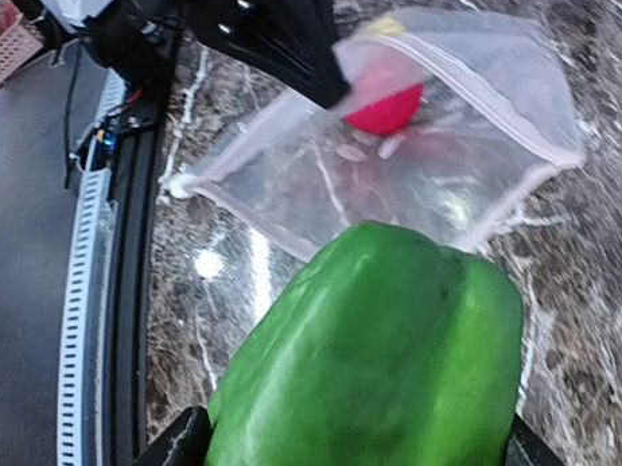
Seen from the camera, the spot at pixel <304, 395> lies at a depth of 8 cm.
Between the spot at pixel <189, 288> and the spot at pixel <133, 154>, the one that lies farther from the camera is the spot at pixel <133, 154>.
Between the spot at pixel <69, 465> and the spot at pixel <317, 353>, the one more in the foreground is the spot at pixel <317, 353>.
